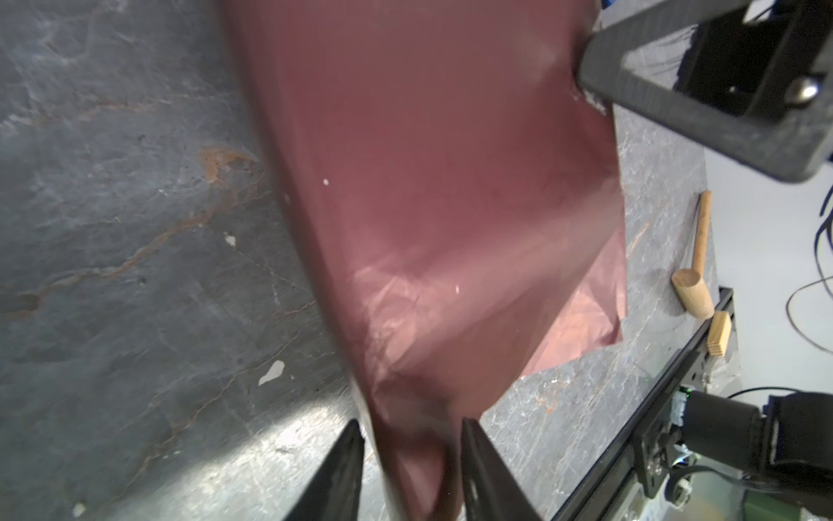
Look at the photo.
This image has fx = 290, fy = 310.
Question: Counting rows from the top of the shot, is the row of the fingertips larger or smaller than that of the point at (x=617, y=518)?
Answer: The row number is smaller for the fingertips.

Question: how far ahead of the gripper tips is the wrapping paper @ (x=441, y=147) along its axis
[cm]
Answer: The wrapping paper @ (x=441, y=147) is 3.7 cm ahead.

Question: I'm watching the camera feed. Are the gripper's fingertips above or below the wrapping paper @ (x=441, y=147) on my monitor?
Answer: In the shot, the gripper's fingertips are below the wrapping paper @ (x=441, y=147).

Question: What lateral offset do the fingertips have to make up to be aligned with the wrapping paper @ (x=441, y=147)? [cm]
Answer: 0.9 cm right, roughly.

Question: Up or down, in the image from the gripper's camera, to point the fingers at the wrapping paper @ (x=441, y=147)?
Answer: Up, in its own frame.

